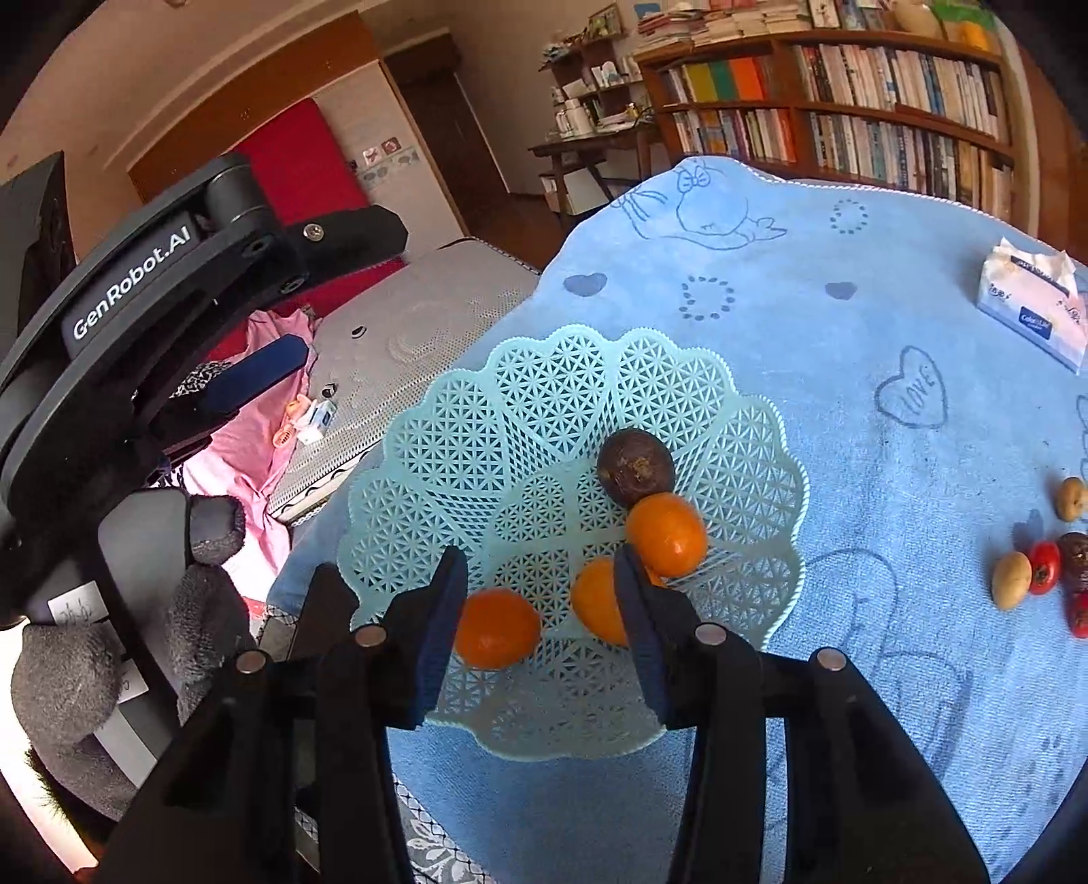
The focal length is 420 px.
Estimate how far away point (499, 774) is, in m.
0.149
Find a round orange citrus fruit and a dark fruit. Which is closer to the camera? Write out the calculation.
Round orange citrus fruit: pixel (500, 624), depth: about 15.8 cm
Dark fruit: pixel (636, 468), depth: about 21.0 cm
Depths: 15.8 < 21.0
Answer: round orange citrus fruit
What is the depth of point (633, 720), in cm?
11.7
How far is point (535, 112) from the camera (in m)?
2.866
